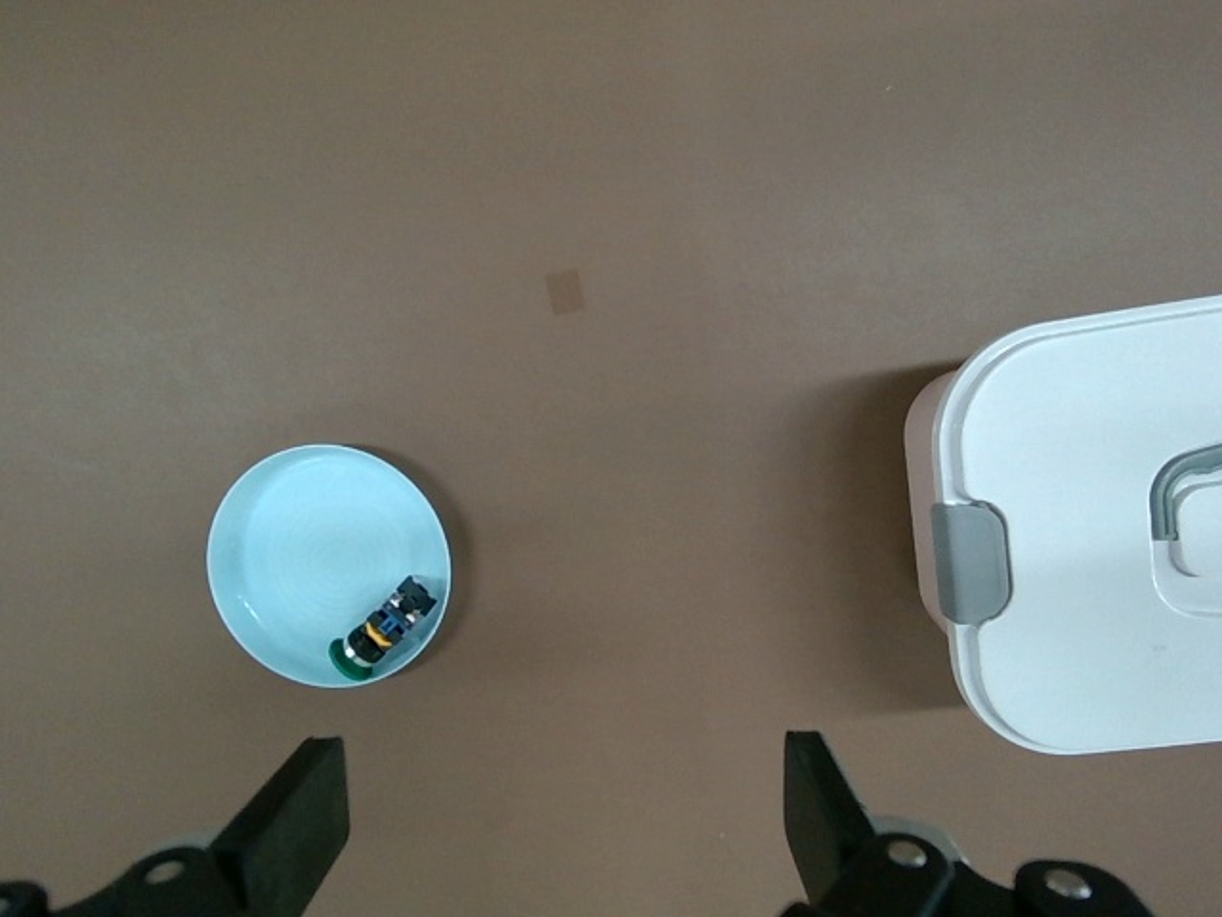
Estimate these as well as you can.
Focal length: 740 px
* **the light blue plate physical width:** 0.186 m.
* **depth at the light blue plate:** 0.563 m.
